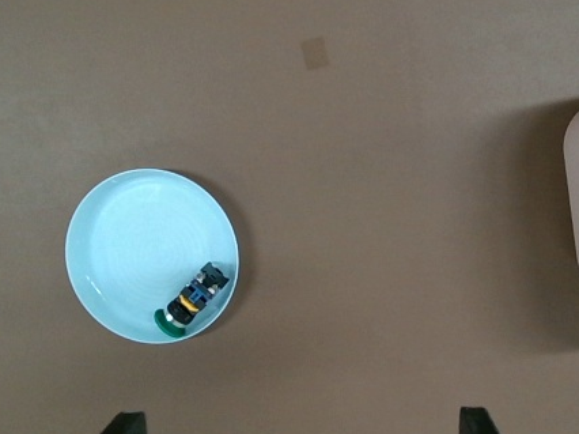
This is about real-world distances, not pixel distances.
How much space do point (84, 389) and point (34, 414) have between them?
0.07m

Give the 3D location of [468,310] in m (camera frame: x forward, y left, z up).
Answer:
(0.532, -0.186, -0.098)

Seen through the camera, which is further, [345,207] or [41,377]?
[41,377]

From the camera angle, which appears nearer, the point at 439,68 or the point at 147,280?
the point at 439,68

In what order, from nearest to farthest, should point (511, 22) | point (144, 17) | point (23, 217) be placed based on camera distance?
point (511, 22) < point (144, 17) < point (23, 217)

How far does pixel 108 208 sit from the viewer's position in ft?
1.90

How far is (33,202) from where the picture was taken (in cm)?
59.3

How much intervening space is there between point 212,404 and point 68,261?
0.22 meters

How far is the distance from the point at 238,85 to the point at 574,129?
1.057ft

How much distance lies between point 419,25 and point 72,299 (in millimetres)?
468

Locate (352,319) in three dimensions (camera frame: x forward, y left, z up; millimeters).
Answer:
(552, -68, -108)

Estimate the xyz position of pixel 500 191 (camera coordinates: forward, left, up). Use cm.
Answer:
(51.4, -21.3, 2.6)

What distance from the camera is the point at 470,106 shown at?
0.51 meters

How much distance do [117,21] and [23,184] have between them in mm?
201

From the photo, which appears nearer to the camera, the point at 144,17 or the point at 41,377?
the point at 144,17

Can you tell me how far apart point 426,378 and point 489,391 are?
0.07 metres

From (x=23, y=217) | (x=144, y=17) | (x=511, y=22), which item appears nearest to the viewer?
(x=511, y=22)

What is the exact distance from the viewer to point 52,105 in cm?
57.7

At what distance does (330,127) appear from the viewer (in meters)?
0.53

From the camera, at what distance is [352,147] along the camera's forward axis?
0.53 meters

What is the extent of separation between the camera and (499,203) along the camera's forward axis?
1.690ft

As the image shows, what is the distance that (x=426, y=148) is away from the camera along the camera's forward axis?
0.52 metres

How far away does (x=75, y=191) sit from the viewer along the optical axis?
0.58 m
